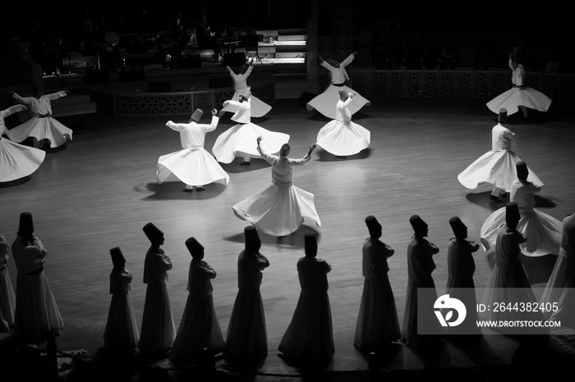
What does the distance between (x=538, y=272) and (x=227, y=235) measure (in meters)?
3.73

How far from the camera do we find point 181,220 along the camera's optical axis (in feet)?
33.1

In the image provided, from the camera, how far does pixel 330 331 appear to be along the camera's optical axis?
6270 millimetres

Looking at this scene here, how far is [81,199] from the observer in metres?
11.2

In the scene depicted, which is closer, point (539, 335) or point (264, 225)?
point (539, 335)

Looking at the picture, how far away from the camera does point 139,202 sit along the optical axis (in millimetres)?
11016

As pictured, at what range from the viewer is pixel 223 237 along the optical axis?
9.43m

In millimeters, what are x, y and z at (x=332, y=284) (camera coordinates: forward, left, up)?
(7871, -468, -974)

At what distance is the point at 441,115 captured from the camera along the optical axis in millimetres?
17188

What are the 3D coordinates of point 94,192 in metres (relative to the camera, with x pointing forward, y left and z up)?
(11.60, 2.97, -0.02)

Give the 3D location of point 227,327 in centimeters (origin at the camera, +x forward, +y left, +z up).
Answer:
(696, 56, -126)

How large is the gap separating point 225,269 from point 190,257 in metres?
0.59

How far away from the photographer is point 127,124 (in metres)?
17.1

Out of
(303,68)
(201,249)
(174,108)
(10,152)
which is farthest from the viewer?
(303,68)

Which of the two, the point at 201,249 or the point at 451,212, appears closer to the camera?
the point at 201,249

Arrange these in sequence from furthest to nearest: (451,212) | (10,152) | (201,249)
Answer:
(10,152) > (451,212) > (201,249)

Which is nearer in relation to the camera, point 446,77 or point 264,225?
point 264,225

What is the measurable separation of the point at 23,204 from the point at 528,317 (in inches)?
293

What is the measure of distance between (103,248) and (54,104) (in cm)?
1000

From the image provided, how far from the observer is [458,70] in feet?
67.2

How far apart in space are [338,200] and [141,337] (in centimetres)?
492

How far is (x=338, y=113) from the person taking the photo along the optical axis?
43.6 feet

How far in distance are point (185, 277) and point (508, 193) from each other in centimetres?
509
